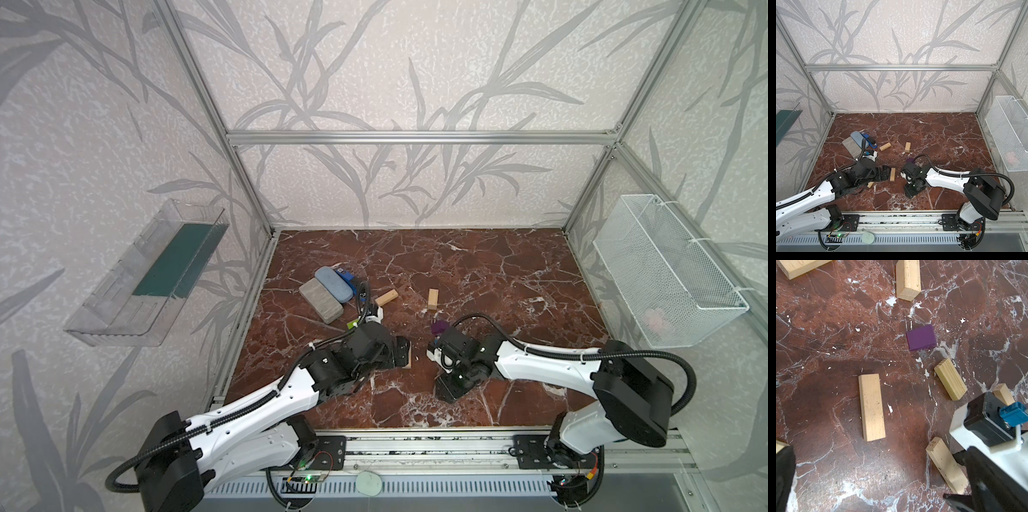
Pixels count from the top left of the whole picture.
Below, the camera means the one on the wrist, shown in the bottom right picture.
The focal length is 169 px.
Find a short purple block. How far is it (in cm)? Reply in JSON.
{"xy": [920, 337], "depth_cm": 26.4}
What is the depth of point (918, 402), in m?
0.256
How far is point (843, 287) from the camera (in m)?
0.245
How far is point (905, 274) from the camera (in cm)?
25.9
